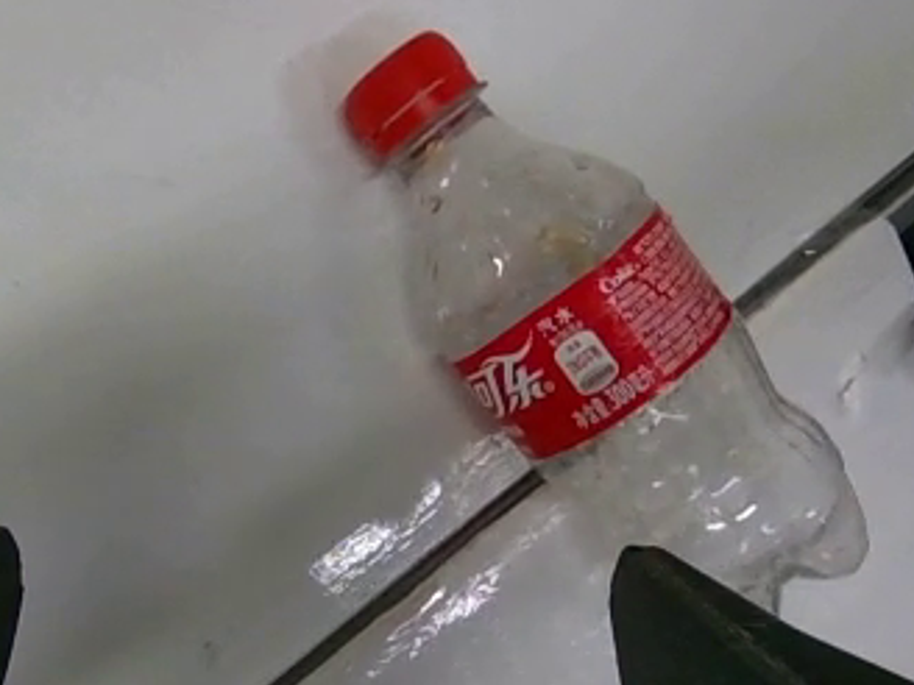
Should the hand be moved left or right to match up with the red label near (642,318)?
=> right
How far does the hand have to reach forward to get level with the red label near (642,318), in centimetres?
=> 9 cm
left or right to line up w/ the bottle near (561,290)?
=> right
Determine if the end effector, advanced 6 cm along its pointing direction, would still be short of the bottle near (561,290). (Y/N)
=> Y
